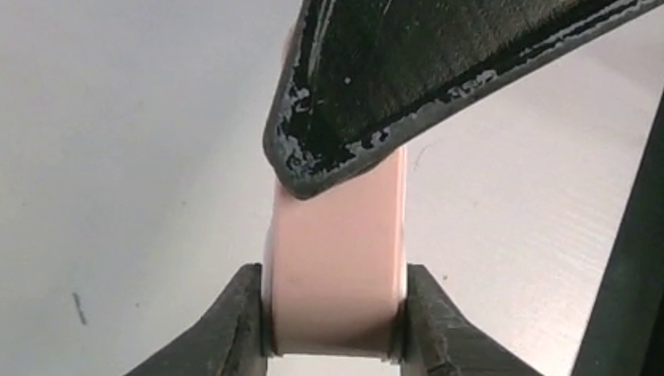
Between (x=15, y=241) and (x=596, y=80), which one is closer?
(x=15, y=241)

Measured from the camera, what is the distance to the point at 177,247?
26.2 cm

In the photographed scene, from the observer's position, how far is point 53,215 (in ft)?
0.86

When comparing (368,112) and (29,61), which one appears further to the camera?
(29,61)

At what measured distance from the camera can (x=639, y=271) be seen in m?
0.29

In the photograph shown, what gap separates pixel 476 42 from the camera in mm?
109

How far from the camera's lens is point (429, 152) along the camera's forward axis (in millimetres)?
290

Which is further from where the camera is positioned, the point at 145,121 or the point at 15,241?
the point at 145,121

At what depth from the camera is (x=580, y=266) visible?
0.28 m

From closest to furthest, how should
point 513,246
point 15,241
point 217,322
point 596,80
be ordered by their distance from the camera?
point 217,322
point 15,241
point 513,246
point 596,80

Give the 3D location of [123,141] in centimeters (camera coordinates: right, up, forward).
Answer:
(-8.3, 1.9, 27.6)

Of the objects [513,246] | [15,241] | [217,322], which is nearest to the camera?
[217,322]

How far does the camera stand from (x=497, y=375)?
8.6 centimetres

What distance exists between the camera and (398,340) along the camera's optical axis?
0.12m

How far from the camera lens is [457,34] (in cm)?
10.9

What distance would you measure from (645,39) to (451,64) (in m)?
0.26

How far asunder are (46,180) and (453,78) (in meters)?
0.20

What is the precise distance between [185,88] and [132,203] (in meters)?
0.05

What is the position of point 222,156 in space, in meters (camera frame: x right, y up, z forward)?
(-0.044, 0.012, 0.278)

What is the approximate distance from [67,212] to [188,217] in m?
0.04

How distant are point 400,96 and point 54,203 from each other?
0.630ft

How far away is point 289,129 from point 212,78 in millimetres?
185

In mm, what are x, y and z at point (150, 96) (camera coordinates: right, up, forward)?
(-74, 37, 285)
